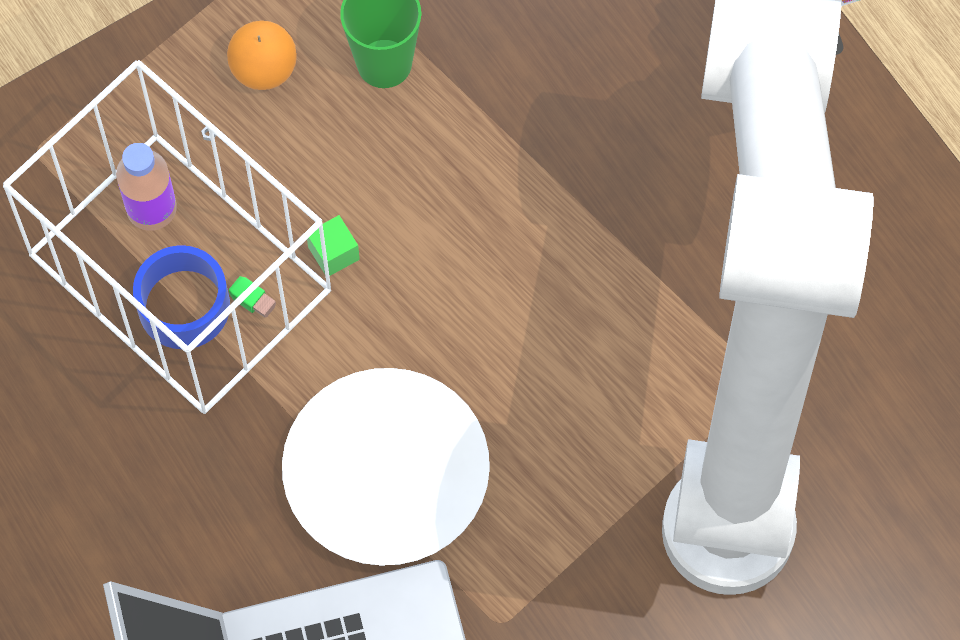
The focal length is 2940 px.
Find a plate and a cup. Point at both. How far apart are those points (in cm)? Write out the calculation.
Plate: pixel (385, 466), depth: about 286.1 cm
Cup: pixel (382, 38), depth: about 302.5 cm
Difference across the image: about 43.2 cm
Depth difference = 302.5 - 286.1 = 16.4 cm
Distance = sqrt(difference across the image^2 + depth difference^2) = sqrt(43.2^2 + 16.4^2) = 46.2 cm
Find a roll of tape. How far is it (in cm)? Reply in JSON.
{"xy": [174, 264], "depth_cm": 292.0}
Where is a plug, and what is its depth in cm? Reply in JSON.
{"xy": [255, 299], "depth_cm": 290.9}
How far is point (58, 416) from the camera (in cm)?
288.5
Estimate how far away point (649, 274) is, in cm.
293.7
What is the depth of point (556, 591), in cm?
281.9
